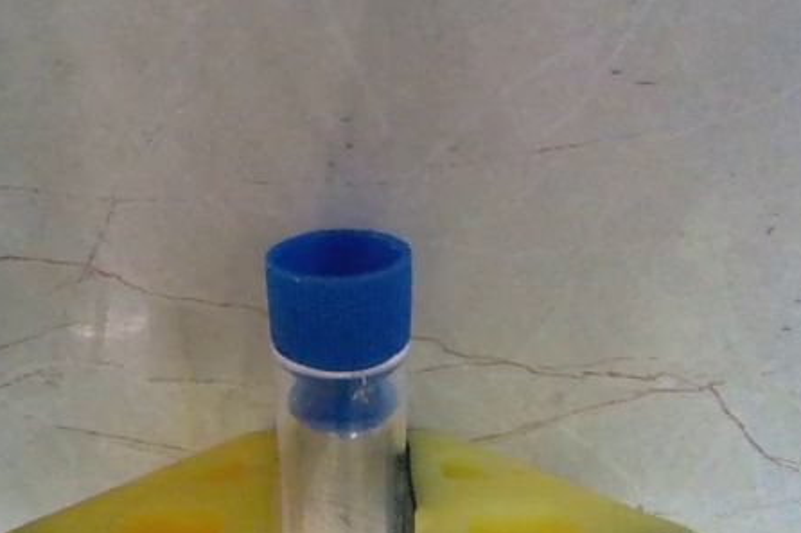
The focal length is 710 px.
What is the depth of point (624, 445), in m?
0.091
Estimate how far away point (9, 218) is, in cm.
8.1
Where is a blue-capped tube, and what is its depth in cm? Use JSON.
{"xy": [336, 280], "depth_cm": 7.1}
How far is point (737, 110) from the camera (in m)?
0.075
